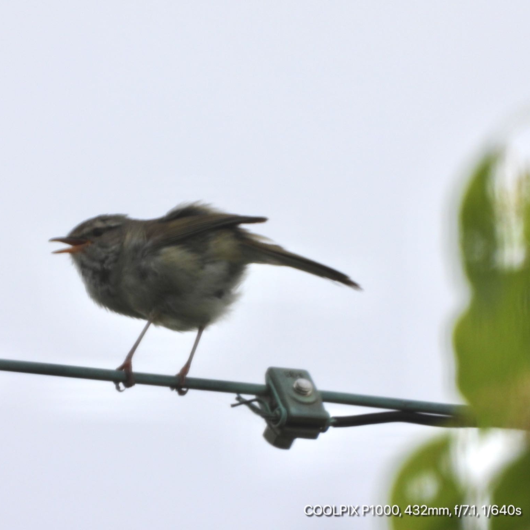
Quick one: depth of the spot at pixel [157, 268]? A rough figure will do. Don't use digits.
sixty-three centimetres
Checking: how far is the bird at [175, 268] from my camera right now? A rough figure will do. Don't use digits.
sixty-three centimetres
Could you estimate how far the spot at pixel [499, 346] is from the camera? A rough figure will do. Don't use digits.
twenty-nine centimetres
